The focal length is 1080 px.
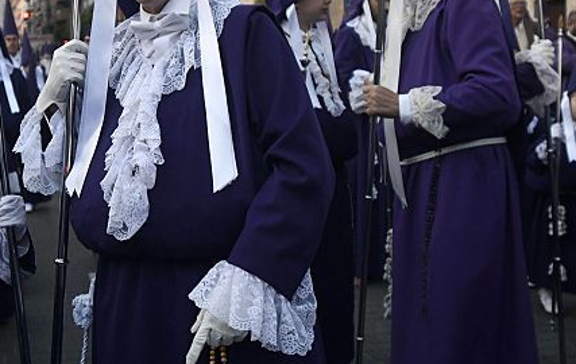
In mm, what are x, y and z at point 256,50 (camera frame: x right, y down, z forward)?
(-88, -371, 3028)

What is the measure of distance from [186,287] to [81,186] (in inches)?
17.5

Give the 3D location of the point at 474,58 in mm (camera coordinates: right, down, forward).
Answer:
(764, -511, 4505)

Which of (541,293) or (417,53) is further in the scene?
(541,293)

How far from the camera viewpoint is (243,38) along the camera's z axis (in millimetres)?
3026

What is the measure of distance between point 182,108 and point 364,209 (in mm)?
1975

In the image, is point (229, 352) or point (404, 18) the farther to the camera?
point (404, 18)

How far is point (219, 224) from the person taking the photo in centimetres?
288

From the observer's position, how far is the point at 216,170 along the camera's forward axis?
9.35 feet

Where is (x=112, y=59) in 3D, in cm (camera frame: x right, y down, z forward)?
(-53, -37, 323)

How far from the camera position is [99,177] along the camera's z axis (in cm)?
302

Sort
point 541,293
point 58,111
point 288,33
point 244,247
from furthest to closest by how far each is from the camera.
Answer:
point 541,293
point 288,33
point 58,111
point 244,247

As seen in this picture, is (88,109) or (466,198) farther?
(466,198)

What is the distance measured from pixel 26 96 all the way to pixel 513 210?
941 cm

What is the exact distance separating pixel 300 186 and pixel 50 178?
1.05 m

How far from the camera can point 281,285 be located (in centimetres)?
279

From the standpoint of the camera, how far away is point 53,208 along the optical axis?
1433 centimetres

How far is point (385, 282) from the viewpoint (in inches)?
356

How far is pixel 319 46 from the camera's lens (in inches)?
262

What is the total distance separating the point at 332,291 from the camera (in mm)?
6165

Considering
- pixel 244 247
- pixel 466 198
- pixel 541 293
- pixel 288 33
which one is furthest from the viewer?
pixel 541 293

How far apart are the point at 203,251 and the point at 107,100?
616mm

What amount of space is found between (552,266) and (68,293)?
3.62m
